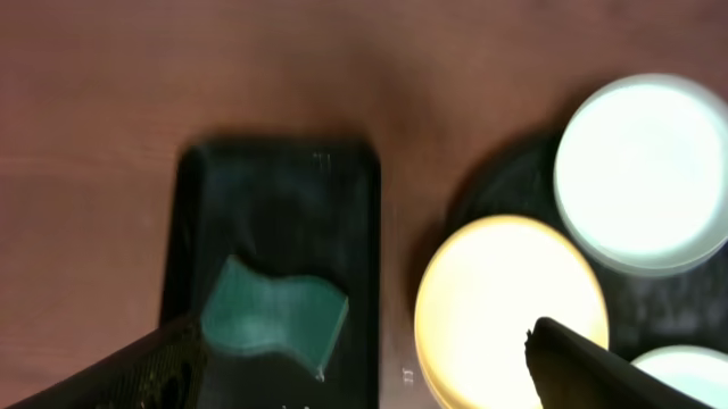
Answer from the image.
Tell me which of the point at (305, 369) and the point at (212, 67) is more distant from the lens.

Farther: the point at (212, 67)

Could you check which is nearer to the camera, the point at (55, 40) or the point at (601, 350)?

the point at (601, 350)

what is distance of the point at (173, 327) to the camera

I'd estimate 3.2 inches.

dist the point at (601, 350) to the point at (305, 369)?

They're about 12.1 inches apart.

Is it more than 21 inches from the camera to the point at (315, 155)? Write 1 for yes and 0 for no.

0

